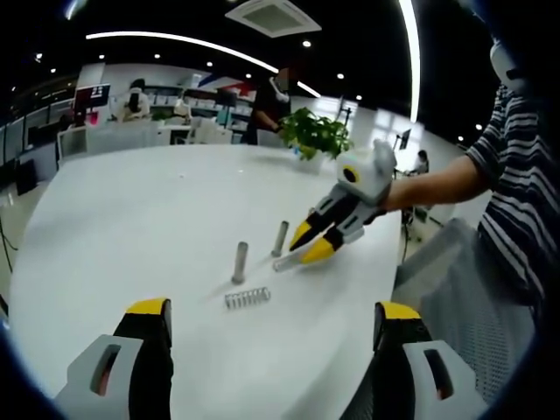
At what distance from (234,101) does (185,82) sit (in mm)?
1837

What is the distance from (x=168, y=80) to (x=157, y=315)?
208.49 inches

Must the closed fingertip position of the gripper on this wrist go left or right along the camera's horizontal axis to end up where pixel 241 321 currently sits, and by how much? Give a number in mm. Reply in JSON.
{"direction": "left", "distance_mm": 43}

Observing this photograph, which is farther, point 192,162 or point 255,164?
point 255,164

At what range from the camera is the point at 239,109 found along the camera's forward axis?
4550 millimetres

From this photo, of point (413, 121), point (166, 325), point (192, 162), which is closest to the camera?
point (166, 325)

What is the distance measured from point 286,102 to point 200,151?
1023 mm

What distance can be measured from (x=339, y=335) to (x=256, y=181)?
0.51 m

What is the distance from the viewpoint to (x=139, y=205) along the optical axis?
12.13 inches

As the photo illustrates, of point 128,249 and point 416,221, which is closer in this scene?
point 128,249

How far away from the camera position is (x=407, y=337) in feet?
0.19

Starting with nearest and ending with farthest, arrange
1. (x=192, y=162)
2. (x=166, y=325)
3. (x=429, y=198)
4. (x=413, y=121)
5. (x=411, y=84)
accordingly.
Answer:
(x=166, y=325) → (x=429, y=198) → (x=192, y=162) → (x=411, y=84) → (x=413, y=121)

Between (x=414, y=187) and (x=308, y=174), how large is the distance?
2.124 ft

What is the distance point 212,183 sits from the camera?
49.6 centimetres

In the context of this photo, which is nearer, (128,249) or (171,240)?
(128,249)

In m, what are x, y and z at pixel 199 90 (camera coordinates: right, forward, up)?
(-2.072, 3.757, 3.337)

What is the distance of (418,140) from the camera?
330.8 centimetres

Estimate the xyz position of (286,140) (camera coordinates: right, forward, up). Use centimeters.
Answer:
(4.5, 95.6, 41.7)

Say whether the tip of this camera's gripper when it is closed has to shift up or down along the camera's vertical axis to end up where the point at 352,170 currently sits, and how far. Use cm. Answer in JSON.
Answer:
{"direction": "up", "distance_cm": 11.8}

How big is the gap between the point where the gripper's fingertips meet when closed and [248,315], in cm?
8.8

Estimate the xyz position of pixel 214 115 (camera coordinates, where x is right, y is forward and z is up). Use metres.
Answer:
(-1.719, 4.290, 2.729)

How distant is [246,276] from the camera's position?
23.2 cm

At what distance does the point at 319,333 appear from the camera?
0.17 meters

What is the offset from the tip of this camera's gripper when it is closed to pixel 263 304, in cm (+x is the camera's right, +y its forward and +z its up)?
(-2.0, 8.2, -4.3)

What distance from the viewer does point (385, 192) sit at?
0.23 metres

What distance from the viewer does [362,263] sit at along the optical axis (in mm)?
311

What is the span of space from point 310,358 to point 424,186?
0.31 meters
